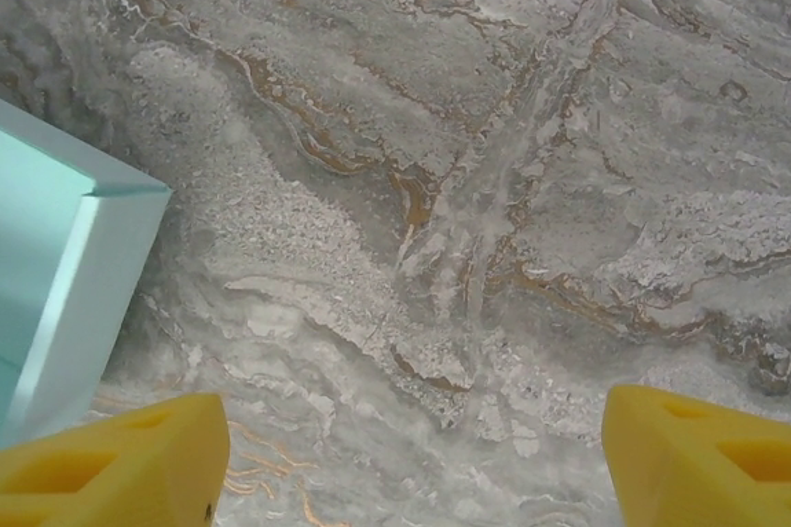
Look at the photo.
Question: left or right for the paper box at (50,253)
Answer: Left, I think.

Question: What's the remaining forward stroke to the paper box at (50,253)? Roughly is fine.
Answer: Around 138 mm to go.

